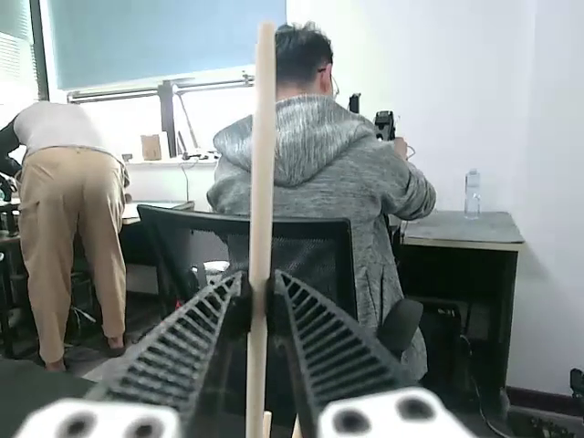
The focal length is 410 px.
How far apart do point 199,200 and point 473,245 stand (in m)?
1.375

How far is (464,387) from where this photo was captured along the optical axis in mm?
1367

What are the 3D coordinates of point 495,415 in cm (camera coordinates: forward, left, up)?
(123.2, -62.1, -60.0)

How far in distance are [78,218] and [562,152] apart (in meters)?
1.777

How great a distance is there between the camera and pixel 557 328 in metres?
1.250

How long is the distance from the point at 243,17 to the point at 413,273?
1343mm

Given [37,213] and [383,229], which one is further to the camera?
[37,213]

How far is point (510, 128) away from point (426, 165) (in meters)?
0.301

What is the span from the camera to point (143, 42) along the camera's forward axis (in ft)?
7.127

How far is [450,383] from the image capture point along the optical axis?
132.9 cm

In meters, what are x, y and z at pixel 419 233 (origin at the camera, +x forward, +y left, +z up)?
(1.336, -0.427, -0.062)

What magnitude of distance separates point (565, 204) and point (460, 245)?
1.040ft

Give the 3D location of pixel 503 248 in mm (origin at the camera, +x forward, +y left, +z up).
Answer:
(1212, -630, -102)

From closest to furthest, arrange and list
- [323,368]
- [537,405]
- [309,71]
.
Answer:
[323,368] → [309,71] → [537,405]

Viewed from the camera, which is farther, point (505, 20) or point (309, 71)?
point (505, 20)

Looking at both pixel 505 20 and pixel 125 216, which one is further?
pixel 125 216

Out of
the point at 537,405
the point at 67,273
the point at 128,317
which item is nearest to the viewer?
the point at 537,405

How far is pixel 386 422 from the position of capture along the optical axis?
74 millimetres

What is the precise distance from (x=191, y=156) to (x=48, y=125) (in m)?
0.653

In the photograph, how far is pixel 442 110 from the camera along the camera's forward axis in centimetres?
150.6

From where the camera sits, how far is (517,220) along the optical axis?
4.214 feet

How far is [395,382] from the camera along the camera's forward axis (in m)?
0.084

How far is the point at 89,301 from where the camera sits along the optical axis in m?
2.108
